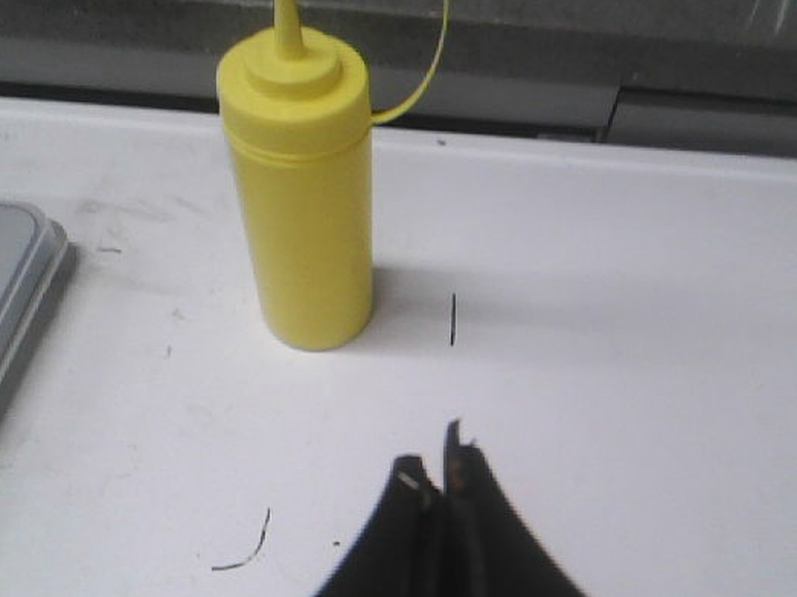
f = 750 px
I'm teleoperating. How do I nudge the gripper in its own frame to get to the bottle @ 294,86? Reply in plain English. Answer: Estimate: 5.4 cm to the left, 4.9 cm up and 19.4 cm forward.
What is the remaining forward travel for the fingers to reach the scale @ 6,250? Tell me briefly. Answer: 28.2 cm from the fingertips.
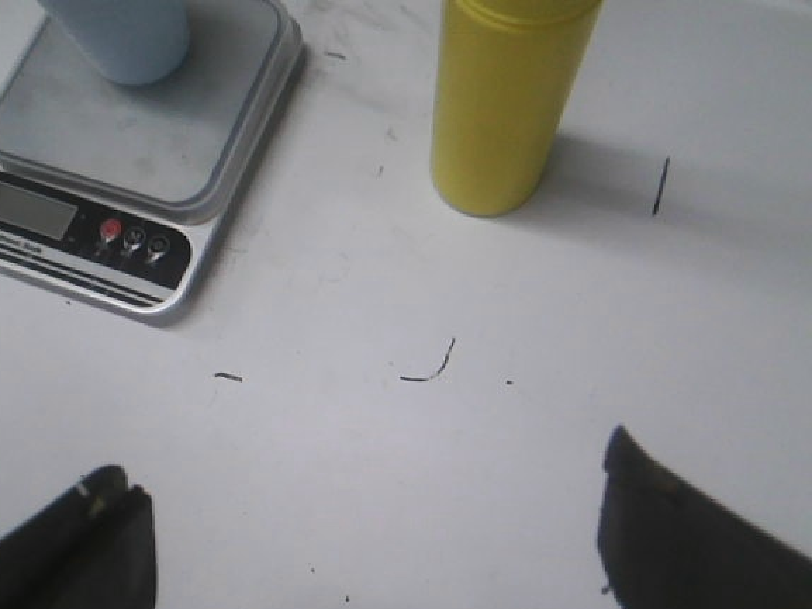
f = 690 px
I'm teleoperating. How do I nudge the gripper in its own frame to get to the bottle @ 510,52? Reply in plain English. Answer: Estimate: 5.4 cm to the right, 7.4 cm up and 18.9 cm forward.
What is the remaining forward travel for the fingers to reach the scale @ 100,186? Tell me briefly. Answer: 27.3 cm from the fingertips.
